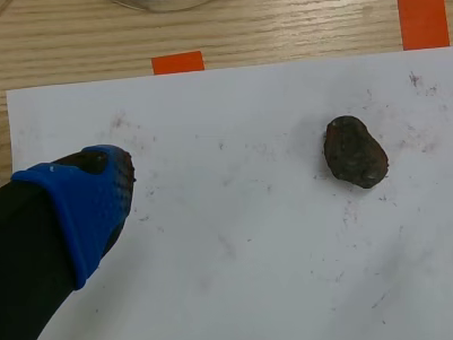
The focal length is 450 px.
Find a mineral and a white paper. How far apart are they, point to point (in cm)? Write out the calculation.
Mineral: pixel (355, 151), depth ≈ 15.5 cm
White paper: pixel (250, 321), depth ≈ 17.5 cm
Difference in the image plane ≈ 7.6 cm
Depth difference = 17.5 - 15.5 = 2.0 cm
Straight-line distance = √(difference in the image plane² + depth difference²) = √(7.6² + 2.0²) = 7.9 cm
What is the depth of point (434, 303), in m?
0.179
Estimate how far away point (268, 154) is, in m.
0.179
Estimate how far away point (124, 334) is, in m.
0.172
